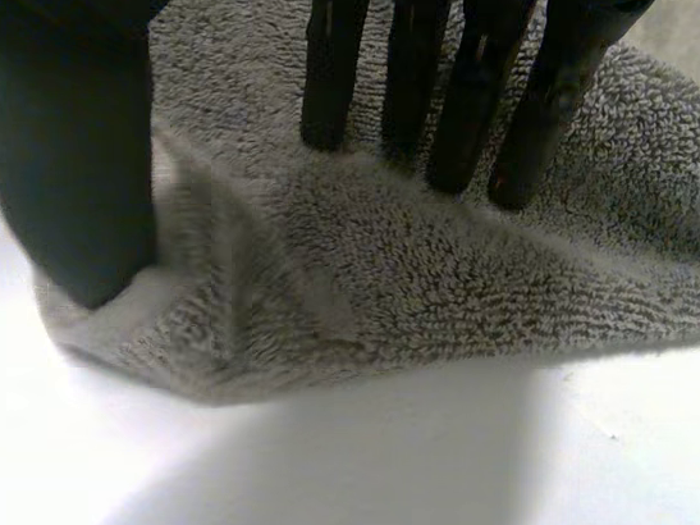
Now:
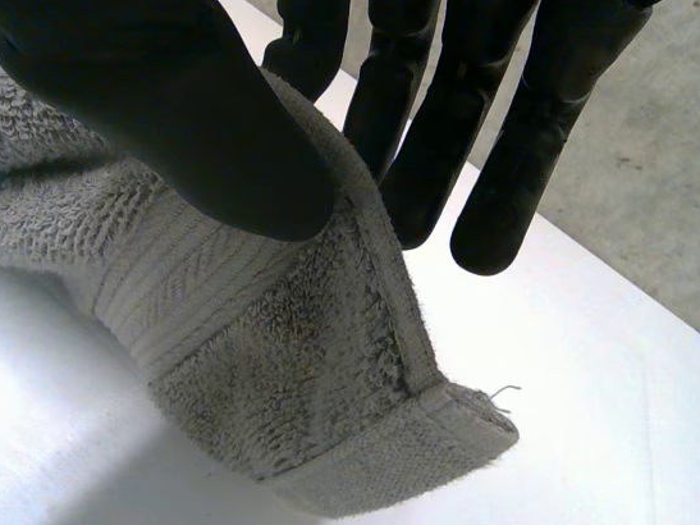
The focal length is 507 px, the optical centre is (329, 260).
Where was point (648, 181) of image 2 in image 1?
out of view
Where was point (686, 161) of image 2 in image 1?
out of view
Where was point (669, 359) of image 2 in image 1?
out of view
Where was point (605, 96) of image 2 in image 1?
out of view
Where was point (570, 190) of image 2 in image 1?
out of view
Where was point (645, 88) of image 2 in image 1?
out of view
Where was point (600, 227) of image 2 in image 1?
out of view
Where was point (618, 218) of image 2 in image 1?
out of view
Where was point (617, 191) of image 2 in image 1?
out of view
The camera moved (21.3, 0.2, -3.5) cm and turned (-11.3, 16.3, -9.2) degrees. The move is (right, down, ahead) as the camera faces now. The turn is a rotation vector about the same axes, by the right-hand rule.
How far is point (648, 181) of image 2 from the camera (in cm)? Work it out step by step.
In image 1: out of view, so can't triangulate
Depth by eye ≈ 57.6 cm
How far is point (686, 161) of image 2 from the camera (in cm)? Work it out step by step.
In image 1: out of view, so can't triangulate
Depth by eye ≈ 55.2 cm
